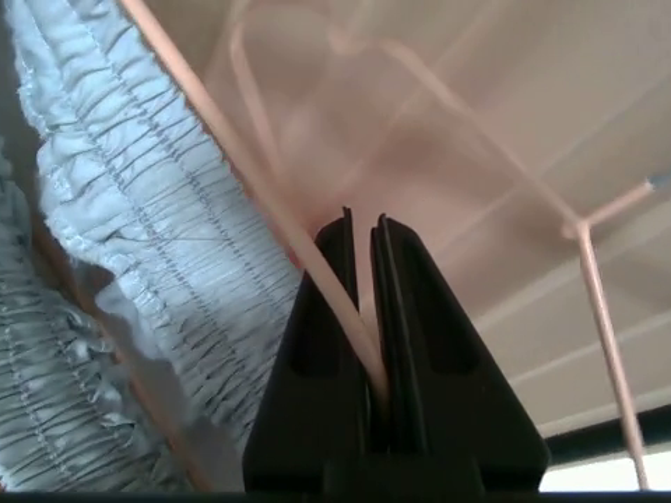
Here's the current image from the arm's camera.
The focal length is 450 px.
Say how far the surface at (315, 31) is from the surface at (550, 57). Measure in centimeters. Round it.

23 cm.

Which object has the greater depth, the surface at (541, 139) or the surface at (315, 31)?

The surface at (541, 139).

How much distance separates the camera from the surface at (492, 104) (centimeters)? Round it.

48 cm.

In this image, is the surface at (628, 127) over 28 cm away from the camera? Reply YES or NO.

YES.

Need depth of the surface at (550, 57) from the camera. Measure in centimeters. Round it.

43 cm.

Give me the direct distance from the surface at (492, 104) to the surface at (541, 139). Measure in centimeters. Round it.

7 cm.

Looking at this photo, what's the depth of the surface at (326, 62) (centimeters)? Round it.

46 cm.

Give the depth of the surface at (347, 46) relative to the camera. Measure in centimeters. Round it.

44 cm.

